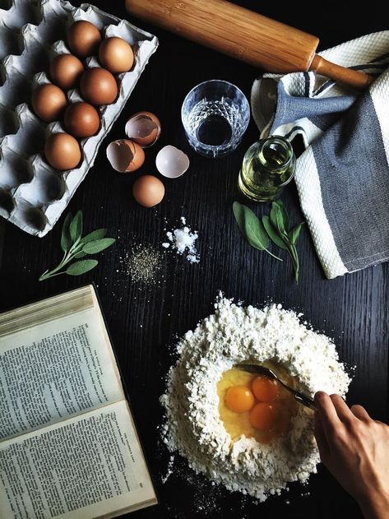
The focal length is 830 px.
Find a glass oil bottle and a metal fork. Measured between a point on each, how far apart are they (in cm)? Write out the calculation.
Glass oil bottle: at (266, 169), depth: about 103.9 cm
Metal fork: at (274, 376), depth: about 104.9 cm
Gap across the image: about 26.2 cm
Depth gap = 104.9 - 103.9 = 1.0 cm
Total distance = sqrt(gap across the image^2 + depth gap^2) = sqrt(26.2^2 + 1.0^2) = 26.2 cm
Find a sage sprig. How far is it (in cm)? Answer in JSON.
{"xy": [270, 230], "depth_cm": 107.4}
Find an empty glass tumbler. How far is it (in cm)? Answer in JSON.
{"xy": [215, 118], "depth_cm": 109.9}
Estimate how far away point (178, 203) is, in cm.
108.7
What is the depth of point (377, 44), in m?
1.046
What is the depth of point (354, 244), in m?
1.061
